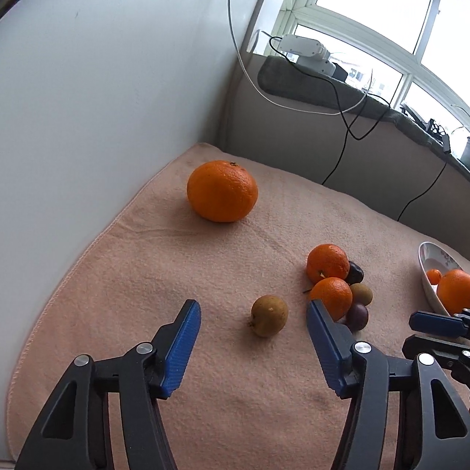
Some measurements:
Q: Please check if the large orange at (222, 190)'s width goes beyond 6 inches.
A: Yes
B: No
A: B
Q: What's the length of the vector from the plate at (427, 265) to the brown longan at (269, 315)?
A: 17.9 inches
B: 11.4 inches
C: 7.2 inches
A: B
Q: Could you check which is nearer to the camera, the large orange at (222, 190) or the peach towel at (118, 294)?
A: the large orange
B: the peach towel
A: B
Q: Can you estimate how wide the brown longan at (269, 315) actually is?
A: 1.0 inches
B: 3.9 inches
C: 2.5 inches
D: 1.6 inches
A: A
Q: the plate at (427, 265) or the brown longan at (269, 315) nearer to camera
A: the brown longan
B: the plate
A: A
